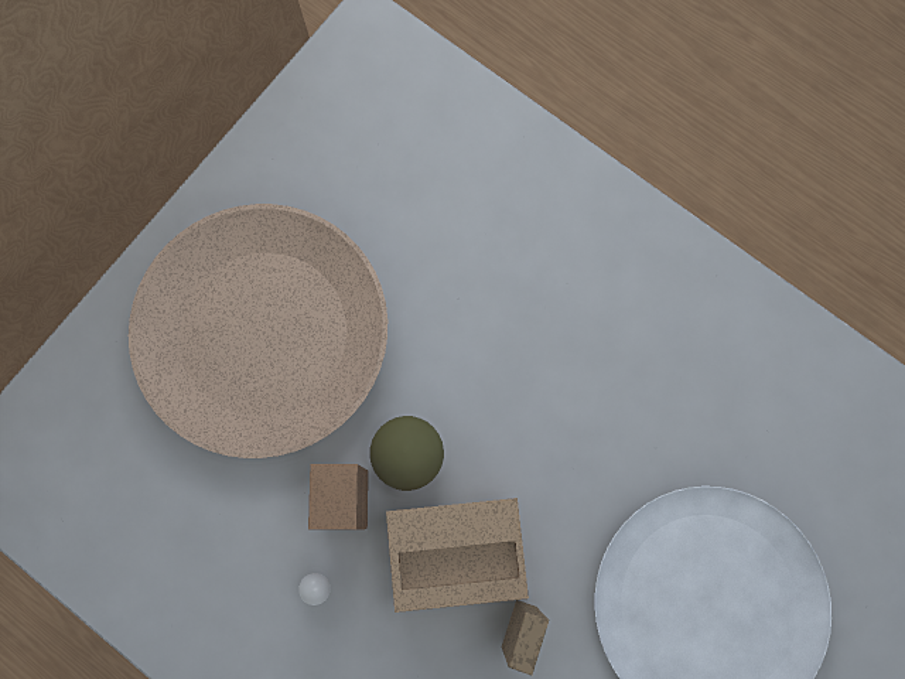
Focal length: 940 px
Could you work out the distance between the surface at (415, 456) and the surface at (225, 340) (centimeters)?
20.1 centimeters.

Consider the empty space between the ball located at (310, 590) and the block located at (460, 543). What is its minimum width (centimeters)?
5.4 centimeters.

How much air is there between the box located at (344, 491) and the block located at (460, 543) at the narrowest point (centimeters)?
2.0 centimeters.

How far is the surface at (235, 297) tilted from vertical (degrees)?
90°.

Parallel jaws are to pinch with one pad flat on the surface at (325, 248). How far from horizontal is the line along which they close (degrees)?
58°.

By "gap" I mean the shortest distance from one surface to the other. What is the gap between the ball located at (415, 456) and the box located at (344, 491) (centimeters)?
0.6 centimeters.

